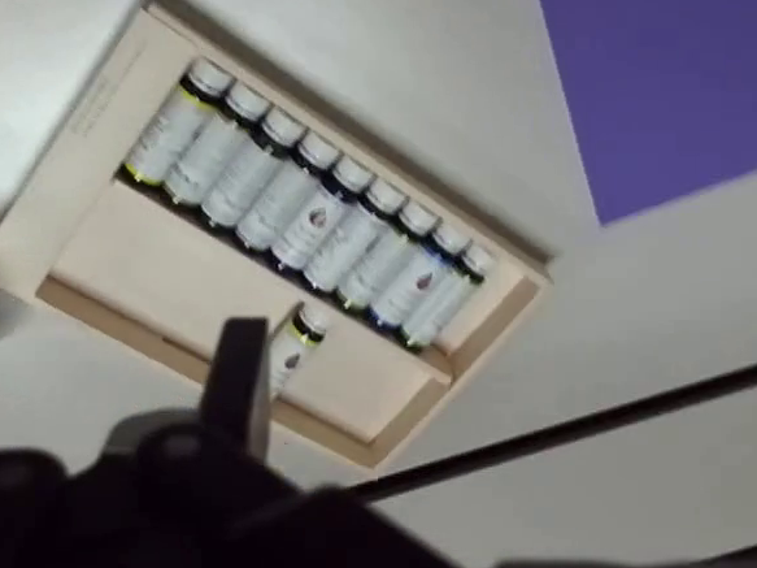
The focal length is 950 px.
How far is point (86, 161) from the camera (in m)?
0.503
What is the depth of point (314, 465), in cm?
64.8
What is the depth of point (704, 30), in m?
0.531
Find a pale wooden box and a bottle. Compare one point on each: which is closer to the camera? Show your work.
Pale wooden box: at (90, 251), depth ≈ 55.4 cm
Bottle: at (187, 108), depth ≈ 49.7 cm
Compare the depths: 49.7 < 55.4
Closer: bottle
